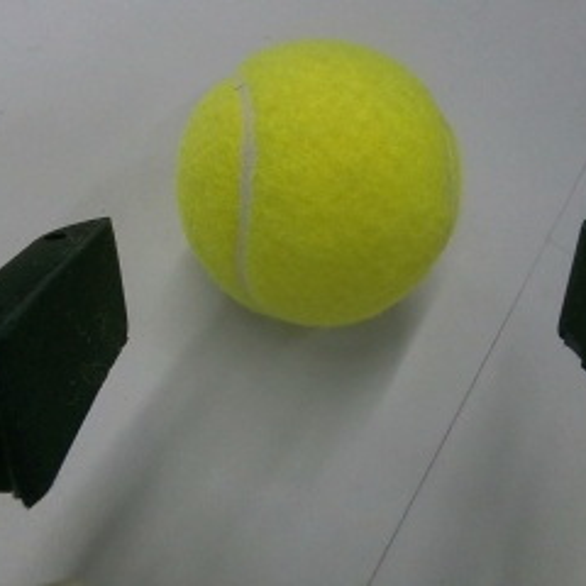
Quick one: depth of the tennis ball?
(A) 27 mm (B) 51 mm (C) 98 mm
C
What's the tennis ball's width?
(A) 87 mm (B) 59 mm (C) 127 mm
B
